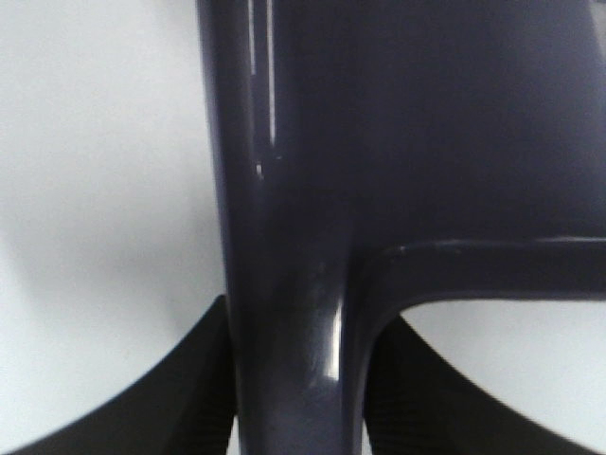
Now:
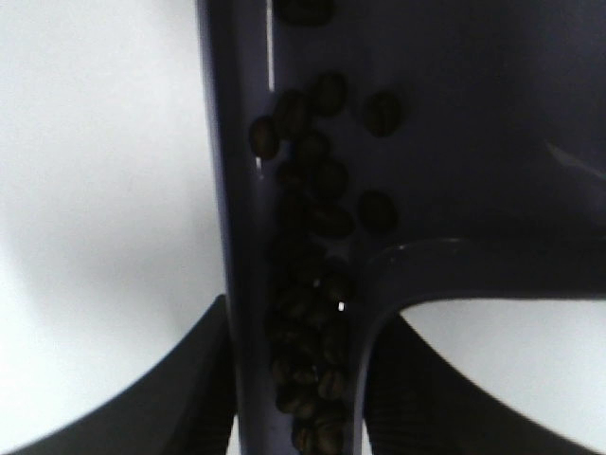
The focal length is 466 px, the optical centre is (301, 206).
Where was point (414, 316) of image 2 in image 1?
hidden
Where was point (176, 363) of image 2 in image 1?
on the gripper
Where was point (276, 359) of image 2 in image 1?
moved
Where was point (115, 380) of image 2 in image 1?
out of view
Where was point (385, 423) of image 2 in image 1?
on the gripper
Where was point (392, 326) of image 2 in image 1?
on the gripper
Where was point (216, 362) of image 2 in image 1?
on the gripper
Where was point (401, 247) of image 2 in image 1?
moved
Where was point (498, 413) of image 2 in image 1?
on the gripper
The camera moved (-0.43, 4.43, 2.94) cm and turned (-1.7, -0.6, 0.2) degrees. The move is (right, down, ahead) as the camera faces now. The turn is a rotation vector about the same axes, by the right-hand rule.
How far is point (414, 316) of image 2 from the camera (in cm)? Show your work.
Match in image 1: hidden, so can't triangulate
Depth ≈ 13.3 cm
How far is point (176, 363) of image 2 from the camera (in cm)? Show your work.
Match in image 1: it moves with the camera, so can't triangulate
Depth ≈ 8.4 cm
